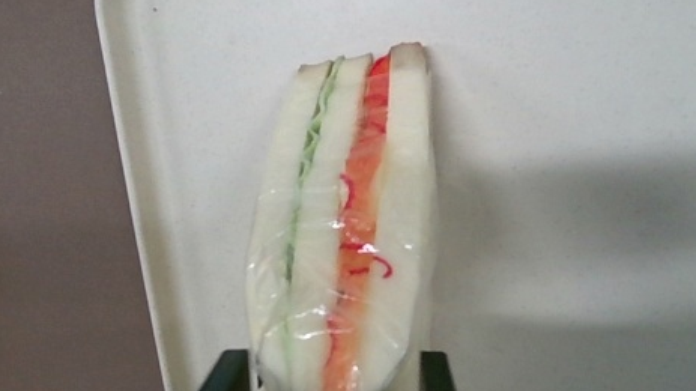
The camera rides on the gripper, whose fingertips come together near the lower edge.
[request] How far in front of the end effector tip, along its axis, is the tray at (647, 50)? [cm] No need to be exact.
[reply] 4
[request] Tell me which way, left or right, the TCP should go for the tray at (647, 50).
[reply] right
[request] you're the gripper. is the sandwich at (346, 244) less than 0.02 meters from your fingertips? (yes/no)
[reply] No.
